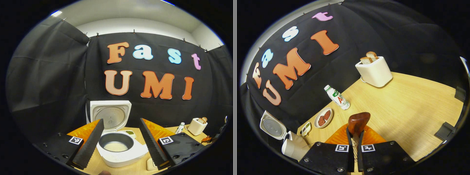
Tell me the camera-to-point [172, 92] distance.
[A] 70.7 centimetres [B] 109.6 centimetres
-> [A]
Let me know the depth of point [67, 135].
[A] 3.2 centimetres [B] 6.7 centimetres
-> [B]
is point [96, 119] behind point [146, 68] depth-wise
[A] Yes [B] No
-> [B]
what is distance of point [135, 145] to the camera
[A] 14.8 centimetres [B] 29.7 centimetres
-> [B]
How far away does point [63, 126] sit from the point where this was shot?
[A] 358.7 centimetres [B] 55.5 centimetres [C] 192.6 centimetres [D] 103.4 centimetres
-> [B]
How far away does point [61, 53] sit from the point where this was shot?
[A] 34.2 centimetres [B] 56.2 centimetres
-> [B]
